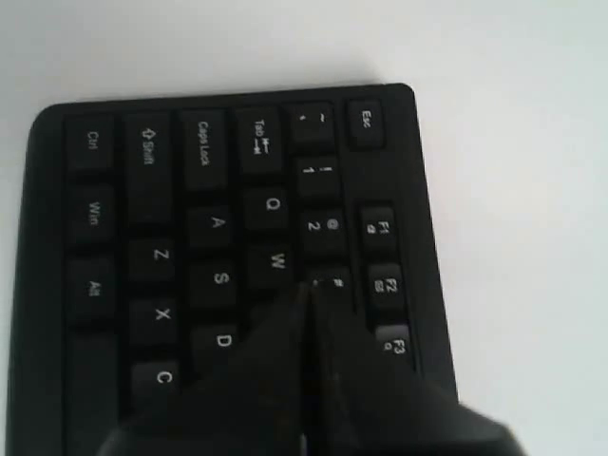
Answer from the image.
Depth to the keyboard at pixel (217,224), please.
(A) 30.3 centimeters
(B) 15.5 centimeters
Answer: (B) 15.5 centimeters
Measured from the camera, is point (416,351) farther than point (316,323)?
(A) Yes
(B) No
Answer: (A) Yes
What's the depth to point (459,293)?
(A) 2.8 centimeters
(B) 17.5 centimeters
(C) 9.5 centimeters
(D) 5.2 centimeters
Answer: (B) 17.5 centimeters
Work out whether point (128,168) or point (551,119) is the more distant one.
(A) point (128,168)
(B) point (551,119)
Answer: (B) point (551,119)
